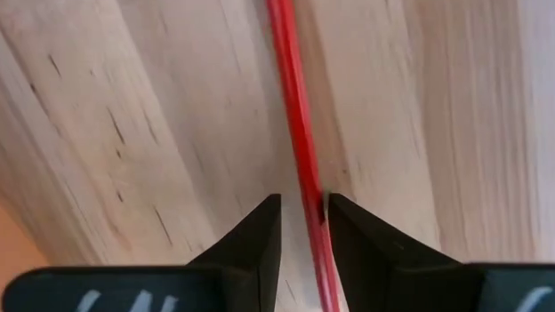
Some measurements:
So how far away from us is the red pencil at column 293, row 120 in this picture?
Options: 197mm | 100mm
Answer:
100mm
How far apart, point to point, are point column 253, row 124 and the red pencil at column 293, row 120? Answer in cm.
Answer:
1.5cm
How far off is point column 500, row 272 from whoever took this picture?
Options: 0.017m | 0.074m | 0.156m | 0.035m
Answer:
0.035m
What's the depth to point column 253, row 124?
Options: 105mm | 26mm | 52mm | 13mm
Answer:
105mm
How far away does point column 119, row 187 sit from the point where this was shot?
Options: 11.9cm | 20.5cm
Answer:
11.9cm
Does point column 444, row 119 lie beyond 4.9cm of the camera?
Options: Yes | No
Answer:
Yes
